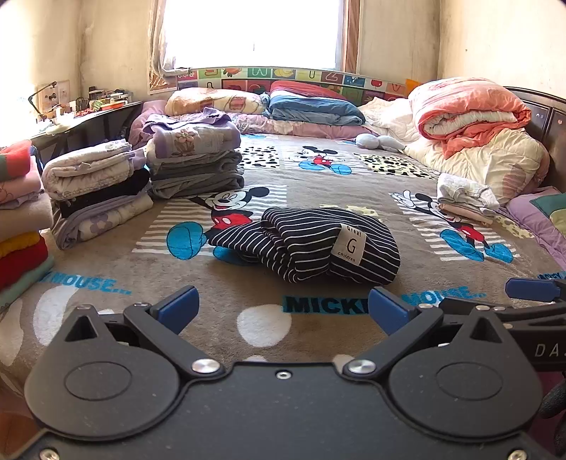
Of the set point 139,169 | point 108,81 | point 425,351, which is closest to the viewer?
point 425,351

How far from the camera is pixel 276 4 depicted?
1.43 m

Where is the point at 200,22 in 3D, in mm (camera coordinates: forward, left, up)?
(1432, 614, 1503)

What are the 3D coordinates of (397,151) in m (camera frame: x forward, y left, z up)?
(1.214, -0.574, 0.385)

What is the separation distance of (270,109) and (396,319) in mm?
1442

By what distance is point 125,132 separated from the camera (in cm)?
153.5

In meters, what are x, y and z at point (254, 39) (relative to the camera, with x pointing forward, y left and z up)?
(1.569, 0.219, 1.378)

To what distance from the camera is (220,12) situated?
4.643 ft

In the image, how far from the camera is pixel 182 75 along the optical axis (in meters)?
1.52

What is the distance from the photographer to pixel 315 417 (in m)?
0.04

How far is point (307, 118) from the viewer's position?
4.525 feet

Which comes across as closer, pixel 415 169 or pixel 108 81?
pixel 415 169

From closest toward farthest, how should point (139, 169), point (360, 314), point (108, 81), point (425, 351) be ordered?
point (425, 351) → point (360, 314) → point (139, 169) → point (108, 81)

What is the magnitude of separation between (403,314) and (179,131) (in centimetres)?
57.9

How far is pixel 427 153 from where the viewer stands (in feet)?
3.44

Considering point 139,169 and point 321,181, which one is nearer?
point 139,169

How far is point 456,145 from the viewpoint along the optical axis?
2.929ft

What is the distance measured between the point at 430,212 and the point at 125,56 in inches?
87.44

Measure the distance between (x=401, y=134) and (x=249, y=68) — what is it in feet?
3.58

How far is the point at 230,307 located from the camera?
340 millimetres

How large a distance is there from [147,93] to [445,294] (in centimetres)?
214.6

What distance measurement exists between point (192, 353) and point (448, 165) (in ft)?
3.76

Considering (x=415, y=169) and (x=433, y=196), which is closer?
(x=433, y=196)
